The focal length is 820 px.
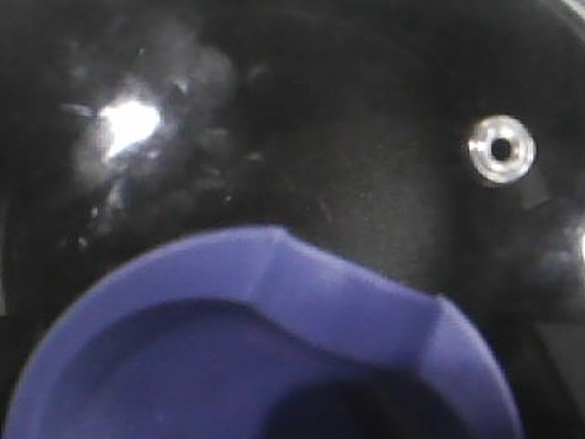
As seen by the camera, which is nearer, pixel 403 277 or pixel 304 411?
pixel 304 411

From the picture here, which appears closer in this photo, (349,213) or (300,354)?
(300,354)

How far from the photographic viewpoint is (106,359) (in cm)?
8.4

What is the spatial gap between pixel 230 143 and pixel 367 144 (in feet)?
0.113

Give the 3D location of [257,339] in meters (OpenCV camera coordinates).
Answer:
(-0.004, 0.012, 0.084)

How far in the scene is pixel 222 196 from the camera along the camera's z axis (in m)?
0.204

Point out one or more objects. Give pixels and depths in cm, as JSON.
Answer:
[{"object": "purple-blue knob", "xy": [267, 433], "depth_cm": 8.7}]

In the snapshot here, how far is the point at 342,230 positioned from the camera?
0.210m

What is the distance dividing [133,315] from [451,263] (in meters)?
0.135

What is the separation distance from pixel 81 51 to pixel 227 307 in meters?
0.118

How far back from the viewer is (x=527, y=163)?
0.625ft

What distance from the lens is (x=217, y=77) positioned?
7.76 inches

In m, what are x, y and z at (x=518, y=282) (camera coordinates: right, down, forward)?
(0.053, 0.015, 0.194)

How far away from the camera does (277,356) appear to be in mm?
85

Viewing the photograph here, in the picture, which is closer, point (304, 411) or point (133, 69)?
point (304, 411)

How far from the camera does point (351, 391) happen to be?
0.085 metres

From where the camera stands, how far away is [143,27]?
0.609ft
